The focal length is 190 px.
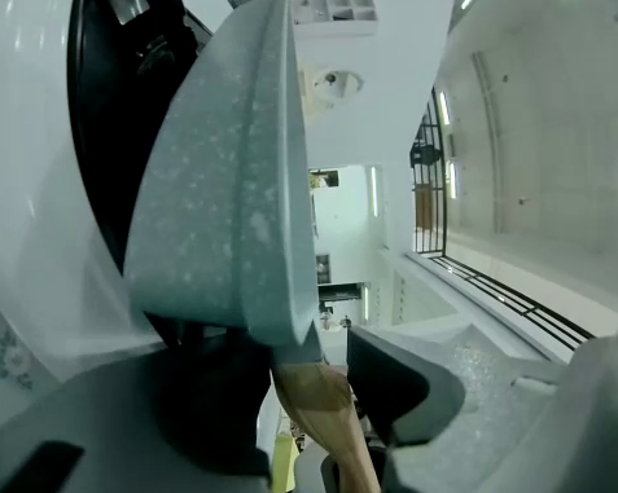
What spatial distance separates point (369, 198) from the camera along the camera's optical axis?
483.2 cm

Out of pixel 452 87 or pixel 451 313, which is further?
pixel 452 87

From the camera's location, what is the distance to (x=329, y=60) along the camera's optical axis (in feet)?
6.064

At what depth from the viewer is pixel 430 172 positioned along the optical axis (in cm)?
388.8

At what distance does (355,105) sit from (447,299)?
2.739 meters

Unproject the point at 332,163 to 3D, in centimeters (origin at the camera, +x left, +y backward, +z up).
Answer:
(-29.5, -233.8, 105.7)

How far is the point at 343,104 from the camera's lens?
2043mm

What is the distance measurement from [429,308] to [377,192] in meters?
3.127

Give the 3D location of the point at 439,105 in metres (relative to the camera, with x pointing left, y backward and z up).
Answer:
(-4.597, -5.011, 4.894)

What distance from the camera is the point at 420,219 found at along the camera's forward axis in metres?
4.056

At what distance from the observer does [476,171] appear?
483.2cm

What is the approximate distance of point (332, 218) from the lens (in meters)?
5.035

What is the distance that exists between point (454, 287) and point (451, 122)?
6587mm

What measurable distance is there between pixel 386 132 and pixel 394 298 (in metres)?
3.639

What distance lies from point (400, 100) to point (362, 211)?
3.139 metres

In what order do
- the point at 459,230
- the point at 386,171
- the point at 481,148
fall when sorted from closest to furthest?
the point at 386,171, the point at 481,148, the point at 459,230

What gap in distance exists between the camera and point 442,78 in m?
4.680

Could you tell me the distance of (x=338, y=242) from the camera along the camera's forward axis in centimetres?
525.7

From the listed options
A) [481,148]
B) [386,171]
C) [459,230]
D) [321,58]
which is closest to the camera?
[321,58]

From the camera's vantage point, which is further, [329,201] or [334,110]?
[329,201]

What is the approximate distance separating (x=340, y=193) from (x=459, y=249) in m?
3.998

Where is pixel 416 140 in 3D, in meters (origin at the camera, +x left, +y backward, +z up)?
(-2.470, -3.731, 2.413)
